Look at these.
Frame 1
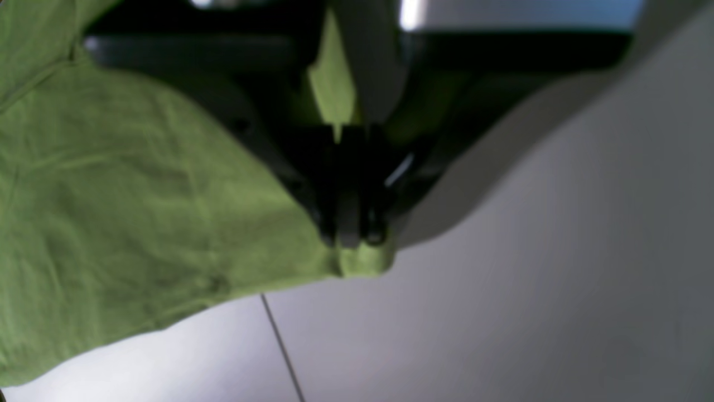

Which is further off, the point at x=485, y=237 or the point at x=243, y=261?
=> the point at x=243, y=261
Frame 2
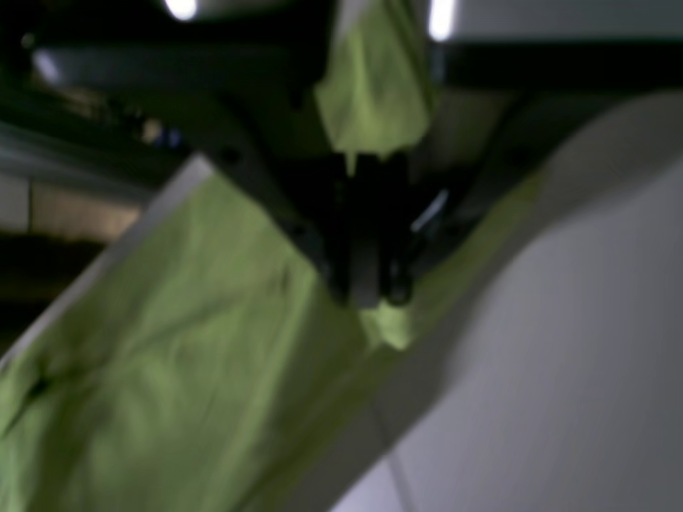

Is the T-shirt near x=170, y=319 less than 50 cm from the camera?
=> yes
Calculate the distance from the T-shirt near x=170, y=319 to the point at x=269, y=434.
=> 12.9 cm
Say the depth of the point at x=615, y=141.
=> 14.4 cm
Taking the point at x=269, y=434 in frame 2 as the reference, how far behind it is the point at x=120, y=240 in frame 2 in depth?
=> 14.4 cm
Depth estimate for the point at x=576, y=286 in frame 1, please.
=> 12.1 cm
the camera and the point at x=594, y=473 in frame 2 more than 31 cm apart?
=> no
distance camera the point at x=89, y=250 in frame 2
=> 115.7 cm
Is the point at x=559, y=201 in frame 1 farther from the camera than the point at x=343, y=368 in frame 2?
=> no
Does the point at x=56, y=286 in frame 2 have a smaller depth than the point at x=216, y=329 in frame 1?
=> no
